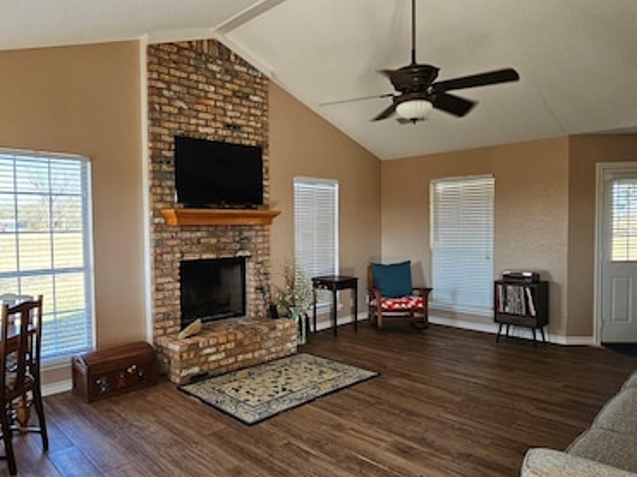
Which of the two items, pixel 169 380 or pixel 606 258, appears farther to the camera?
pixel 606 258

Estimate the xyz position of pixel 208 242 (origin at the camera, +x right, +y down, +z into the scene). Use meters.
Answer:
(-1.17, 0.05, 4.81)

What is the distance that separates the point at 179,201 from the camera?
14.6 ft

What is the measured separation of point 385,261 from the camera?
726 cm

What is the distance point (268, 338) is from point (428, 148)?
138 inches

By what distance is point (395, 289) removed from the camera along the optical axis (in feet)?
21.0

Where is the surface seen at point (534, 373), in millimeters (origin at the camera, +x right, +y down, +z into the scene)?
(1999, 1268, 4663)

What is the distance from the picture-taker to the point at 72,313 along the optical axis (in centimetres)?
394

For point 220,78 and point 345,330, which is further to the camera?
point 345,330

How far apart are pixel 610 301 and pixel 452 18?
379 centimetres

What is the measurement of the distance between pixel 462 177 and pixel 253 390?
4.08 meters

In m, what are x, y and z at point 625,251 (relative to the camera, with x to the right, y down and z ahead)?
(3.44, 0.15, 5.75)

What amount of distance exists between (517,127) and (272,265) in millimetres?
3248

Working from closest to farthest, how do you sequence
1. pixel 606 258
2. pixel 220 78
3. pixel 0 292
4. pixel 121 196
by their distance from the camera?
1. pixel 0 292
2. pixel 121 196
3. pixel 220 78
4. pixel 606 258

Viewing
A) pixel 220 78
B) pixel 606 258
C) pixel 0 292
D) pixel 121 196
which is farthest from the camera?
pixel 606 258

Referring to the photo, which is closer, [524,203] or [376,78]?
[376,78]

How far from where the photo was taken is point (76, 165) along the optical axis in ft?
12.8

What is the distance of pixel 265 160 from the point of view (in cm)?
536

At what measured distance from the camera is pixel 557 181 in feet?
18.9

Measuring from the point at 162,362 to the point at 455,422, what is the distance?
101 inches

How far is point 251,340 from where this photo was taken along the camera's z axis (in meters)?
4.68

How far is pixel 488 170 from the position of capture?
246 inches

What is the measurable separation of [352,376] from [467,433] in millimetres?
1270
